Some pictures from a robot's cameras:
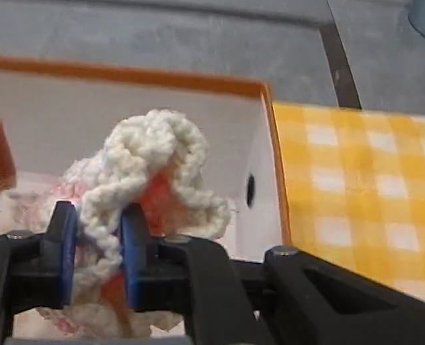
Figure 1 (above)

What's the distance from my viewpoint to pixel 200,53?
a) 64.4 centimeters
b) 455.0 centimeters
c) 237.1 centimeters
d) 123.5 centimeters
d
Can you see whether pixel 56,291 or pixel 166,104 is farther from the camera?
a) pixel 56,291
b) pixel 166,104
b
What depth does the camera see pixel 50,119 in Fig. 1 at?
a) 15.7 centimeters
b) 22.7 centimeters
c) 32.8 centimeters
c
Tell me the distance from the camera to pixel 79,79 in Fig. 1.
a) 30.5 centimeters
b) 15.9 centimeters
a
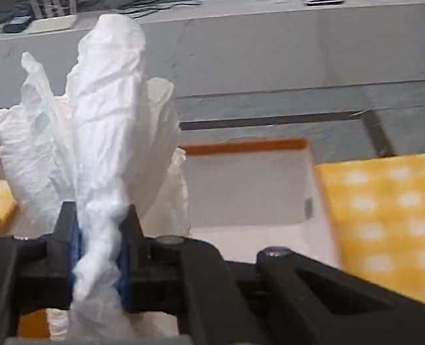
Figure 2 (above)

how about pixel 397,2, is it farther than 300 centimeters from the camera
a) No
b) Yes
a
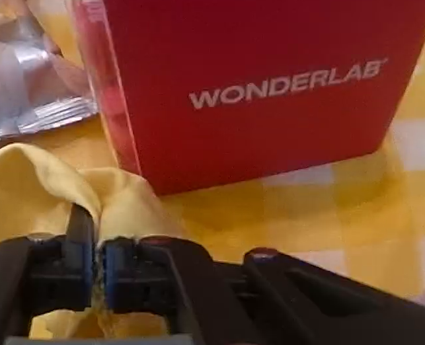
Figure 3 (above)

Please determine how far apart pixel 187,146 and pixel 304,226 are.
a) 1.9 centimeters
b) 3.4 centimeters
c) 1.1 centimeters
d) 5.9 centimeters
d
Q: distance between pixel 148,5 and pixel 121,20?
0.8 centimeters
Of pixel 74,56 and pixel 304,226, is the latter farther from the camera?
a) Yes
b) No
b
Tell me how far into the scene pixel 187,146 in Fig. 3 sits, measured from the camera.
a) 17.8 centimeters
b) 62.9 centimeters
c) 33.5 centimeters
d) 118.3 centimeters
a
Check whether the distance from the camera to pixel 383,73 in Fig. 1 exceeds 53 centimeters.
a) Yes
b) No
a
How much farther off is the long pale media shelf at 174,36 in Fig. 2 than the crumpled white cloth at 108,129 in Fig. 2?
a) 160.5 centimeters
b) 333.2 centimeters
a
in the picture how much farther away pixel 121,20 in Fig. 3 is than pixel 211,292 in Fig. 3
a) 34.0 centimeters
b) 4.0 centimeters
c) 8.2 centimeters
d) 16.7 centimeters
b
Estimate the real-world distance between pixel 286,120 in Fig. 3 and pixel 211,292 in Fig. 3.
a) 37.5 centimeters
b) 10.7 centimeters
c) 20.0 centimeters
b
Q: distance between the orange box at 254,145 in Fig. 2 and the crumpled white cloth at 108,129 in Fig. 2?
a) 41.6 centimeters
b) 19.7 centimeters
a
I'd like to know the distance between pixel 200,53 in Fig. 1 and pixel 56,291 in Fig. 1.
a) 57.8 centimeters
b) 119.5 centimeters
b
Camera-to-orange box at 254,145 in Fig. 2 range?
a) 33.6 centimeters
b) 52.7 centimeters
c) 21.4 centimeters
b
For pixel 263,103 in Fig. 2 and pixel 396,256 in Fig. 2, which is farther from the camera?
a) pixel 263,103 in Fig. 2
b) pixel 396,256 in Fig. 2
a
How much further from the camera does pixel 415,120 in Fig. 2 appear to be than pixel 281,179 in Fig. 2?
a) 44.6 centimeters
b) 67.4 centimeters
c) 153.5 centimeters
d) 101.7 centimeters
d
